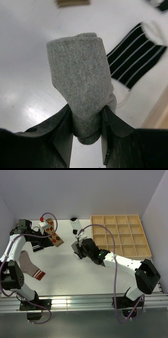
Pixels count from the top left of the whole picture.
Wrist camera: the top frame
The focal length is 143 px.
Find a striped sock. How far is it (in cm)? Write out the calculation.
Position in the image: (135, 54)
Opposite edges: (113, 78), (150, 39)
Apparent span = √((150 - 113)² + (78 - 39)²) = 54 px
Physical span ≈ 11.2 cm
Depth = focal length × physical span / apparent span = 143 × 11.2 / 54 = 29.7 cm
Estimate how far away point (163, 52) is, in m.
0.281
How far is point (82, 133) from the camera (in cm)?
12.0
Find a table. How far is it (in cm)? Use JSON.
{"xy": [14, 72], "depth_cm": 29.4}
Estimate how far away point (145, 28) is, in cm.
28.9
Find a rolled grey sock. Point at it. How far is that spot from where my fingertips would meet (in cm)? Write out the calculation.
Where the fingertips would meet: at (87, 104), depth ≈ 14.9 cm
Rolled grey sock: at (80, 72), depth ≈ 10.9 cm
Ahead = object depth - fingertip depth = 10.9 - 14.9 = -4.0 cm
Right of the fingertips ≈ -0.4 cm
Down from the fingertips ≈ -2.9 cm
Total distance = √(ahead² + right² + down²) = √((-4.0)² + (-0.4)² + (-2.9)²) = 5.0 cm
